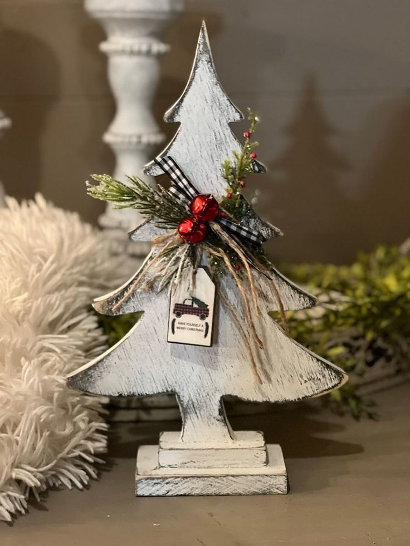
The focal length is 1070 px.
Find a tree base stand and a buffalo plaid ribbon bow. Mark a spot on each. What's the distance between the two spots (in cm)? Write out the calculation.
Tree base stand: at (211, 468), depth ≈ 103.4 cm
Buffalo plaid ribbon bow: at (191, 193), depth ≈ 100.6 cm
Gap across the image ≈ 26.6 cm
Depth gap = 103.4 - 100.6 = 2.8 cm
Total distance = sqrt(gap across the image^2 + depth gap^2) = sqrt(26.6^2 + 2.8^2) = 26.7 cm
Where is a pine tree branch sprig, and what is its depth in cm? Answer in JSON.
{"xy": [138, 198], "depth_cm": 100.2}
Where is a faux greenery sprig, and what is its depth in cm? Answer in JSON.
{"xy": [239, 170], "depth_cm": 99.5}
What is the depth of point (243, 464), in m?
1.037
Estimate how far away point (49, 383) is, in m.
1.029
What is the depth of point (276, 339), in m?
1.029
